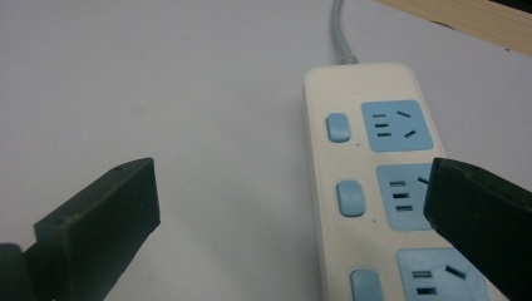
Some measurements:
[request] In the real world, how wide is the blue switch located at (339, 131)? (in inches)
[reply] About 0.5 in
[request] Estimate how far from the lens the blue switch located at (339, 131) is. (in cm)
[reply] About 15.4 cm
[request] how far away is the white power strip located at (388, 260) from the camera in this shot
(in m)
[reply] About 0.121 m
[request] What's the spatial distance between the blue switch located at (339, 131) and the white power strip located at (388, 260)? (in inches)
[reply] About 2.7 in
